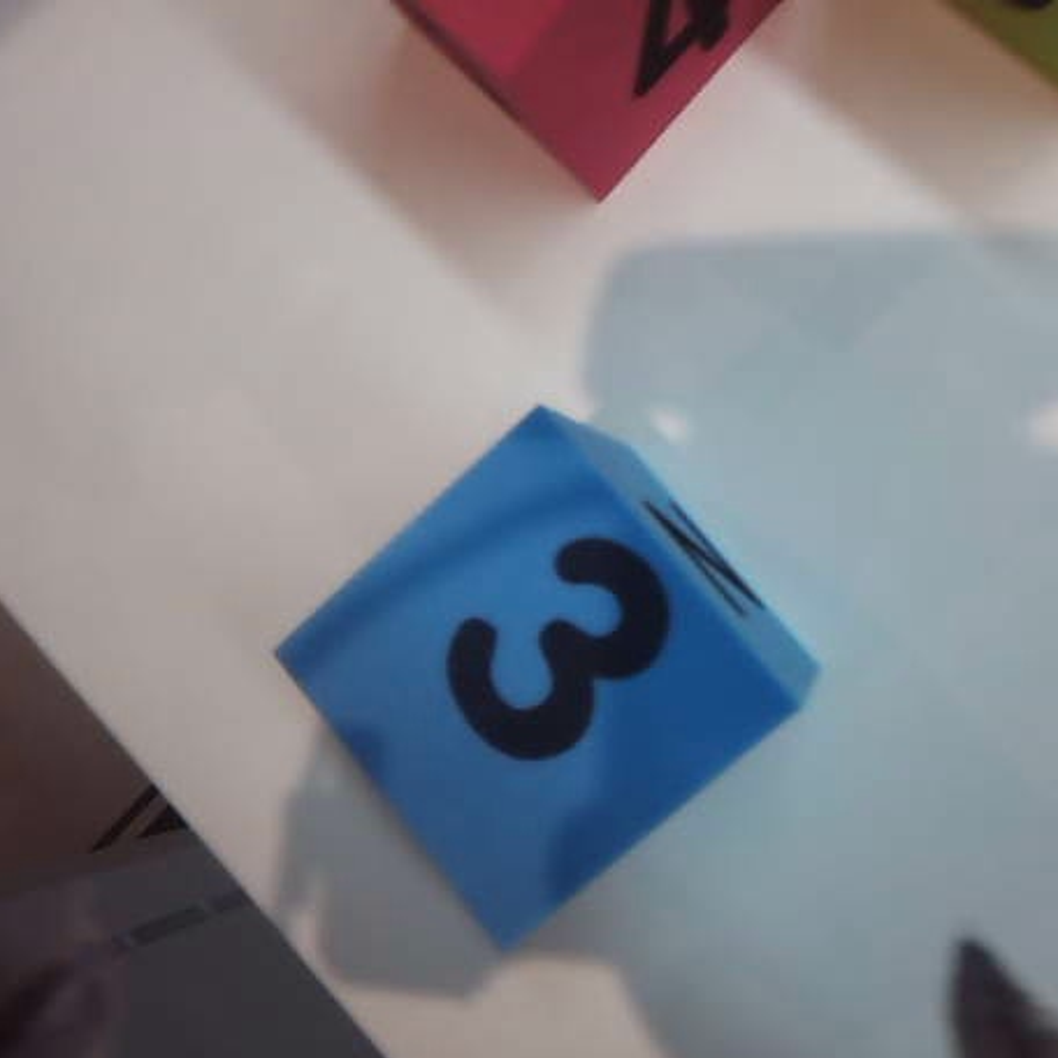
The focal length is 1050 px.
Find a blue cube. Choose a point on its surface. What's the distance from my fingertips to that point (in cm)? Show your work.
Where the fingertips would meet: at (527, 964), depth ≈ 9.6 cm
Blue cube: at (544, 674), depth ≈ 13.4 cm
Ahead = object depth − fingertip depth = 13.4 − 9.6 = 3.8 cm
Right of the fingertips ≈ -0.1 cm
Down from the fingertips ≈ -2.2 cm
Straight-line distance = √(ahead² + right² + down²) = √(3.8² + (-0.1)² + (-2.2)²) = 4.4 cm
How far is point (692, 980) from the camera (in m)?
0.180
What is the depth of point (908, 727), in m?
0.172
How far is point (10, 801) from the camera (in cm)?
114.0
